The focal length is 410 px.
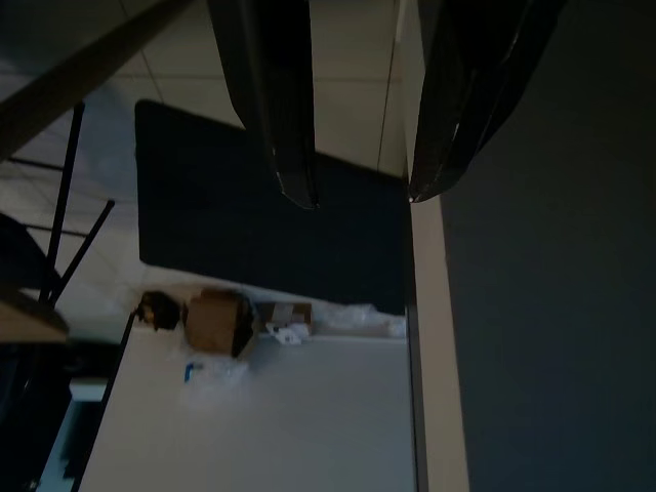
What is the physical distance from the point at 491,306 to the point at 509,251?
0.062 metres

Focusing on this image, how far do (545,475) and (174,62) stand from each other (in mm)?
979

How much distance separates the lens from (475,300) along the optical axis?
346 millimetres

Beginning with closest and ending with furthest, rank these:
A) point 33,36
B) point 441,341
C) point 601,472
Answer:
point 601,472
point 441,341
point 33,36

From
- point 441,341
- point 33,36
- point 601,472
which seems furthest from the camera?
point 33,36

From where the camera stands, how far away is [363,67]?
0.903 meters

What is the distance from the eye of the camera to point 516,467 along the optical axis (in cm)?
27.9

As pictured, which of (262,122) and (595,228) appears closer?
(262,122)

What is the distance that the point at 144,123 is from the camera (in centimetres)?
104.8

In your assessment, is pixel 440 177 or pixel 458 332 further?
pixel 458 332

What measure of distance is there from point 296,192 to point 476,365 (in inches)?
10.85

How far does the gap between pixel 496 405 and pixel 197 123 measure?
3.196 ft

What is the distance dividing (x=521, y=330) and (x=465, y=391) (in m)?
0.072

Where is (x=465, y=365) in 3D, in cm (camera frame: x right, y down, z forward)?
(10.6, 8.6, 31.6)

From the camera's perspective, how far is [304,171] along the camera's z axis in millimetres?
83

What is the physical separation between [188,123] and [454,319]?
3.032 ft

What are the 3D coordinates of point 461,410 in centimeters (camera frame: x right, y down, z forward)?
(9.8, 11.4, 29.9)

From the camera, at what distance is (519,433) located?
29.1cm

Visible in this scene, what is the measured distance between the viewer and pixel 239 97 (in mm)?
69

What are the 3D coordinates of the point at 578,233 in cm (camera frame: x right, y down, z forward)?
(23.4, -1.9, 38.2)

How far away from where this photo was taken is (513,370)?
0.315m

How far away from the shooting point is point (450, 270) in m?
0.362
